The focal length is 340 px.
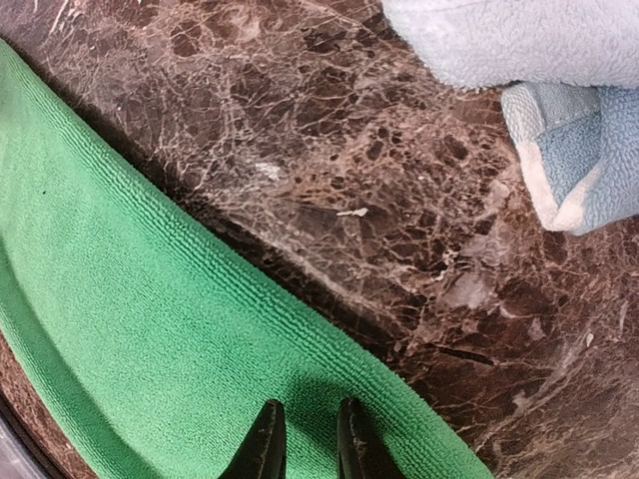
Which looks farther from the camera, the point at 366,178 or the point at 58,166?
the point at 58,166

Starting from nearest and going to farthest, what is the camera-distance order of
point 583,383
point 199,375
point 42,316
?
point 583,383, point 199,375, point 42,316

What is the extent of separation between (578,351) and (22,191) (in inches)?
10.19

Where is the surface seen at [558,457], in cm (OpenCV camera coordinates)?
(8.3, 7.3, 7.7)

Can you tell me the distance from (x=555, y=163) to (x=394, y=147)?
4.6 cm

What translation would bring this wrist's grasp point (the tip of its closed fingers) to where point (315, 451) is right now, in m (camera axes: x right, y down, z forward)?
(0.001, 0.018, 0.005)

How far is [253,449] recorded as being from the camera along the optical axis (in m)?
0.066

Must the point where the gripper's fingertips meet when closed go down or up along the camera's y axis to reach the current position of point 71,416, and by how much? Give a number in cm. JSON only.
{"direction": "down", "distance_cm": 3.4}

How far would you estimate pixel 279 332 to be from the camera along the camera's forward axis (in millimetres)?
99

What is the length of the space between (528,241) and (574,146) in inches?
1.17

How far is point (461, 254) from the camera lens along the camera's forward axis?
0.285 ft

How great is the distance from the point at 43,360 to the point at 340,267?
0.162m

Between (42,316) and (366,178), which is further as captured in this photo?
(42,316)

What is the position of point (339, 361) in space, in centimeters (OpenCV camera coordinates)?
(0.8, 3.4, 9.2)

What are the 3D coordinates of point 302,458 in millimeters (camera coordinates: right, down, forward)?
(-3, 74, 100)

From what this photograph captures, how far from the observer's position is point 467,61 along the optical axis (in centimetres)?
6.9

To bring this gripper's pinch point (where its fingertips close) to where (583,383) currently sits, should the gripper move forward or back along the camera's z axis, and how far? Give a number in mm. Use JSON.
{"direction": "back", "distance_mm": 18}

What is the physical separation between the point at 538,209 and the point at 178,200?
114mm

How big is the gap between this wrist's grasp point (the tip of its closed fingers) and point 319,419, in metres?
0.006

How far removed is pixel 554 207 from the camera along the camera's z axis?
74mm

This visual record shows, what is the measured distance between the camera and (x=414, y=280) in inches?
3.60

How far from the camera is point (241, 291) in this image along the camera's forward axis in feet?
0.330

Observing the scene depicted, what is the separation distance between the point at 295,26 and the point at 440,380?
0.120 metres

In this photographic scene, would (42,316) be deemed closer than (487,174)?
No

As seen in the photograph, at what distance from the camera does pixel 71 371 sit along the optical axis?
135 millimetres

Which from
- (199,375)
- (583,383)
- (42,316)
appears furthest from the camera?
(42,316)

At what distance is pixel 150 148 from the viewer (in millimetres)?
118
